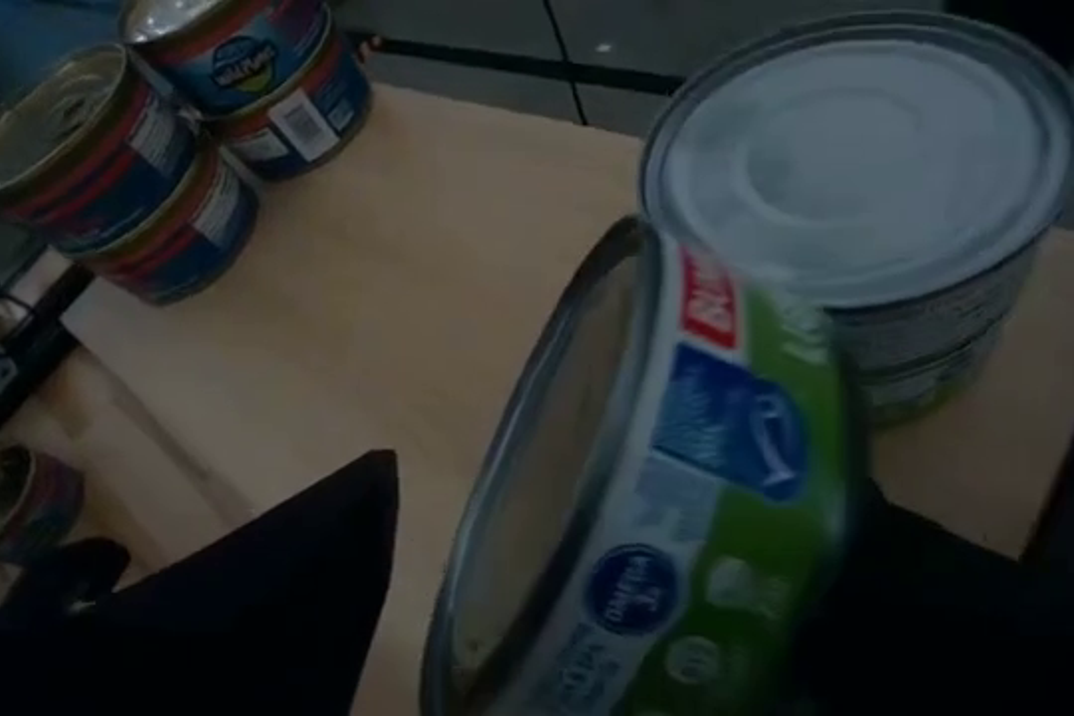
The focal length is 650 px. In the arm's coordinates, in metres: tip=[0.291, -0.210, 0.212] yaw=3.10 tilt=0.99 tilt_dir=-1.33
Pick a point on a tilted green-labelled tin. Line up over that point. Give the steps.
Tilted green-labelled tin: at (709, 478)
Where the gripper would land: (665, 577)
Offset right in the picture ≈ 0.024 m
Offset up in the picture ≈ -0.016 m, after correcting for the viewing angle (in raw pixels, the point is above the landing spot)
Picture right, in the arm's axes = (cos(yaw), sin(yaw)) = (cos(3.10), sin(3.10)) = (-0.999, 0.042)
Picture up, in the arm's axes = (-sin(yaw), cos(yaw)) = (-0.042, -0.999)
Move = offset right × picture right + offset up × picture up = 0.024 × (-0.999, 0.042) + (-0.016) × (-0.042, -0.999) = (-0.023, 0.017) m
Target = tip + move = (0.291, -0.210) + (-0.023, 0.017) = (0.268, -0.193) m
Distance to move = √((-0.023)² + 0.017²) = 0.029 m
Already lined up (within 0.02 m)? 0.029 ≥ 0.02, so no
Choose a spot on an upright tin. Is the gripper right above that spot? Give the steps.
Upright tin: at (888, 179)
Where the gripper would land: (665, 577)
Offset right in the picture ≈ 0.067 m
Offset up in the picture ≈ 0.061 m
Picture right, in the arm's axes = (cos(yaw), sin(yaw)) = (cos(3.10), sin(3.10)) = (-0.999, 0.042)
Picture up, in the arm's axes = (-sin(yaw), cos(yaw)) = (-0.042, -0.999)
Move = offset right × picture right + offset up × picture up = 0.067 × (-0.999, 0.042) + 0.061 × (-0.042, -0.999) = (-0.069, -0.058) m
Target = tip + move = (0.291, -0.210) + (-0.069, -0.058) = (0.222, -0.268) m
Distance to move = √((-0.069)² + (-0.058)²) = 0.090 m
Lined up (within 0.02 m)? 0.090 ≥ 0.02, so no
